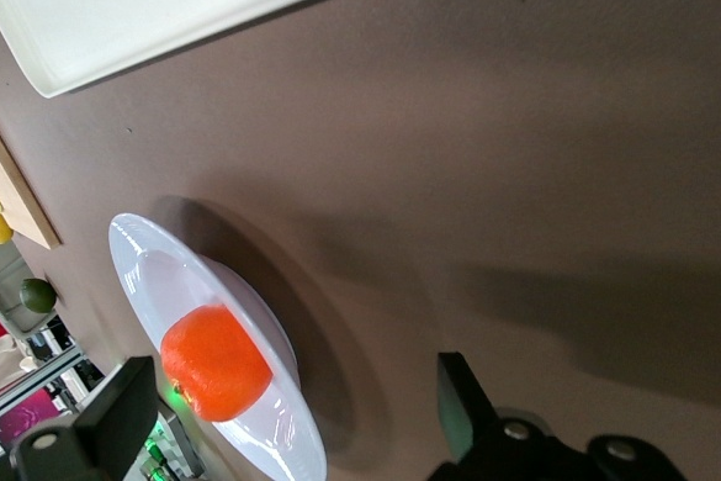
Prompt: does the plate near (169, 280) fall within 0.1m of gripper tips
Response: no

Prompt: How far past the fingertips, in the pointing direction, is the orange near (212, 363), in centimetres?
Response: Estimated 11.5cm.

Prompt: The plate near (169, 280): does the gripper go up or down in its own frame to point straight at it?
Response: To aim directly at the plate near (169, 280), the end effector must shift, in its own frame, down.

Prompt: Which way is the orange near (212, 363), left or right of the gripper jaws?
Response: Easy: left.

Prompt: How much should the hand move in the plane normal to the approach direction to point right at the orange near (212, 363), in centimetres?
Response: Move the gripper 5.8cm to the left and 5.9cm down.

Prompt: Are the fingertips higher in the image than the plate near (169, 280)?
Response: No.

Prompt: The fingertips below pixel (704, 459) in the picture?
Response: No.

